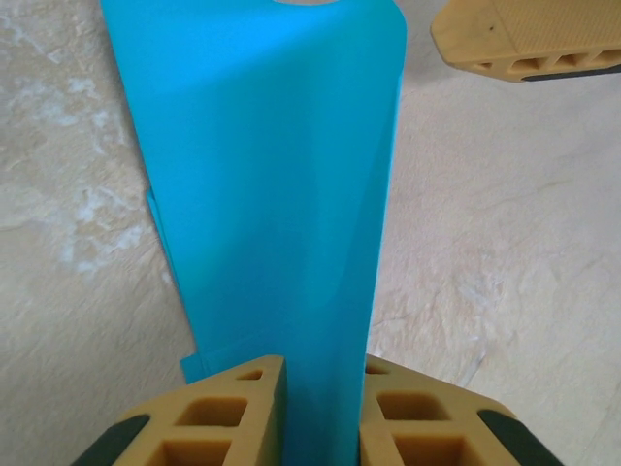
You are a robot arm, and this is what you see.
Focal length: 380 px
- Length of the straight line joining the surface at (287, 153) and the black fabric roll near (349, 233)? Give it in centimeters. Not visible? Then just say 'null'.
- null
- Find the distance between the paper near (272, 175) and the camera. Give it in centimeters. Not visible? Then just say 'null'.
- 10.8 cm.
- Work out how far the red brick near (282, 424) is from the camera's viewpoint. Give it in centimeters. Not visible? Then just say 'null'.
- null
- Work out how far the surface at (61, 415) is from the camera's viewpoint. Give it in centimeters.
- 7.7 cm.
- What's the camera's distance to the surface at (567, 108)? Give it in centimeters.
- 23.2 cm.
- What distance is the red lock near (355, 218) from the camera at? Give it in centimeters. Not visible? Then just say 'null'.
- null
